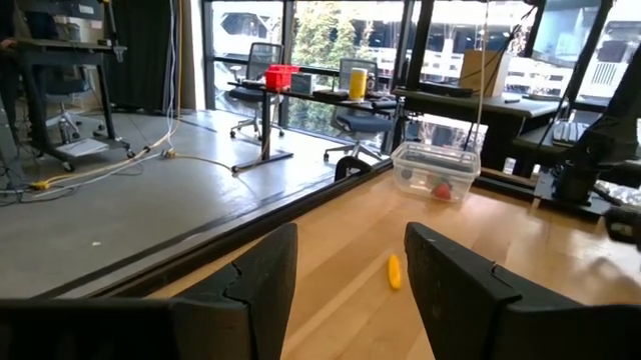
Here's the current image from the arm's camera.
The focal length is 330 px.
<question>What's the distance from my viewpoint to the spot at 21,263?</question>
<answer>156.0 centimetres</answer>
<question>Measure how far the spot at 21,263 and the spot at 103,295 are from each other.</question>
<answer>180.6 centimetres</answer>
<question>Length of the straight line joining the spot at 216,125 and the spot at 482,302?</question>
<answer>465.1 centimetres</answer>
